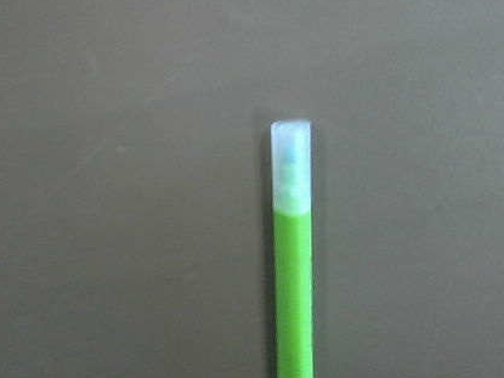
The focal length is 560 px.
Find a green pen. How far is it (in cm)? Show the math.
Location: (295, 277)
Edge pixels: (274, 265), (313, 264)
Apparent size = sqrt((313 - 274)^2 + (265 - 264)^2) = 39 px
Actual size: about 1.7 cm
Depth = focal length * actual size / apparent size = 560 * 1.7 / 39 = 24.4 cm
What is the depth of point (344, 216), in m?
0.243
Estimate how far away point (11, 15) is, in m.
0.214
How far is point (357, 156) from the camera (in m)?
0.237
